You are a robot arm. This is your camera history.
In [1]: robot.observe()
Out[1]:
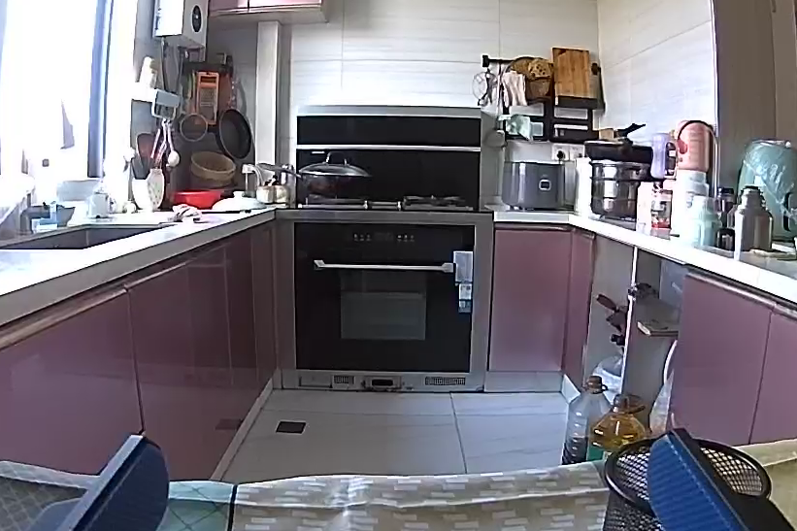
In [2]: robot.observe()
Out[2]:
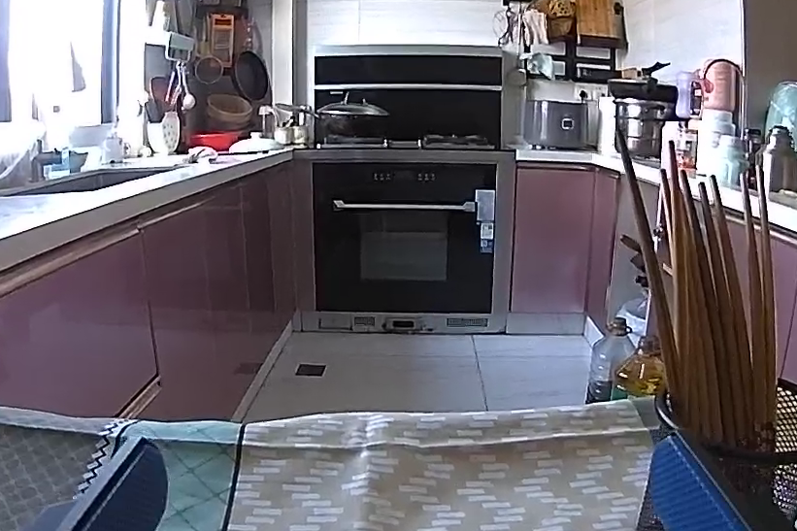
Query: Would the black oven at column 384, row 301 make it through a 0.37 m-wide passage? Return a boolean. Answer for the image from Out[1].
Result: false
